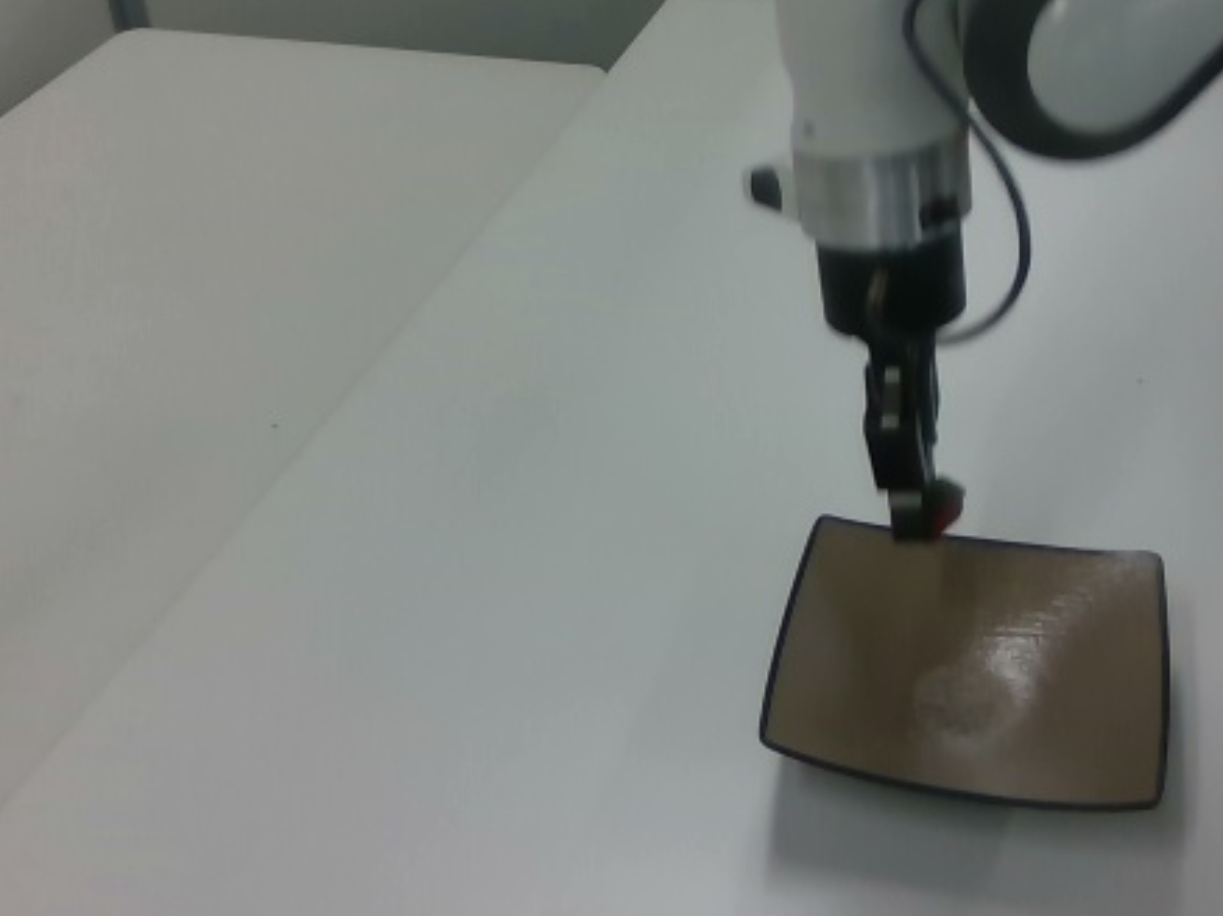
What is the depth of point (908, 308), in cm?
86.3
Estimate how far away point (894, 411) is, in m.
0.868
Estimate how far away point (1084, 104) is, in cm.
71.6
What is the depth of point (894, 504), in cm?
92.8
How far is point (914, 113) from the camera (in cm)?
81.6
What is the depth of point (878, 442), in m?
0.875
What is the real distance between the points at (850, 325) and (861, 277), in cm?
3.0
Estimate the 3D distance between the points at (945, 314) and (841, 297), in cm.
5.3
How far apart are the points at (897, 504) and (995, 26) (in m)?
0.292
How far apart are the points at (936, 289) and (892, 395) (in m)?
0.058
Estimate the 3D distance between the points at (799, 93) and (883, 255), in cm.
10.5
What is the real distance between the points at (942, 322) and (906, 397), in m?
0.043
